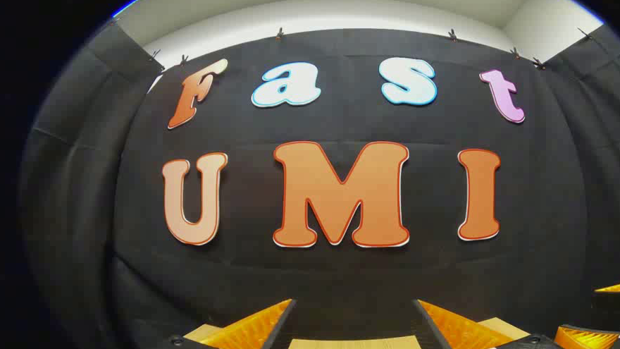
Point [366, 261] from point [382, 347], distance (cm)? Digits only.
31

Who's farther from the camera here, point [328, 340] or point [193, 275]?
point [193, 275]

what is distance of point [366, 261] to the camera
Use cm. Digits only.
55

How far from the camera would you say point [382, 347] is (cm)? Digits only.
43

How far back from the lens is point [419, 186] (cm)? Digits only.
56

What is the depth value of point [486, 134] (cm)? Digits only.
55

